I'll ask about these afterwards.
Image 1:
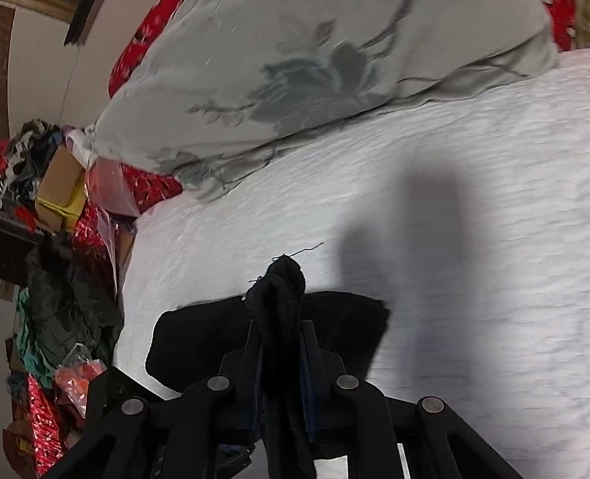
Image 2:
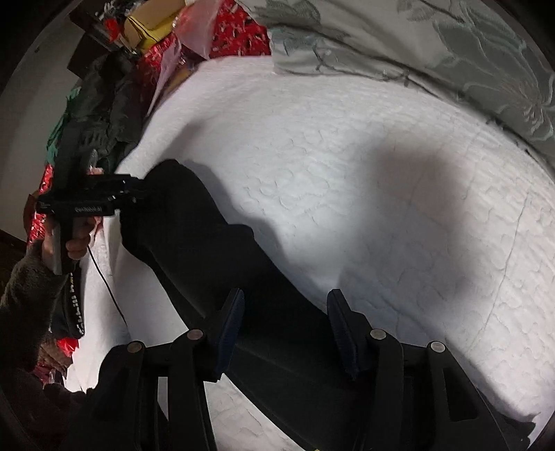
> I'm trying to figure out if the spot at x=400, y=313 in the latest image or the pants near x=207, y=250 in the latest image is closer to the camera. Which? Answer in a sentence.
That's the spot at x=400, y=313 in the latest image.
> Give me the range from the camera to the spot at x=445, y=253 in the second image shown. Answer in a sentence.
That's 0.122 meters.
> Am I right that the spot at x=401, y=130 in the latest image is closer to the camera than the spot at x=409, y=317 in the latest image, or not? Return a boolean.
False
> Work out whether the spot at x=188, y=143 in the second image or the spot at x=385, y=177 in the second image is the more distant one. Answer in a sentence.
It's the spot at x=188, y=143 in the second image.
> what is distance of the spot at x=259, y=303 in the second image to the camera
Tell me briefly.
Estimated at 0.151 meters.
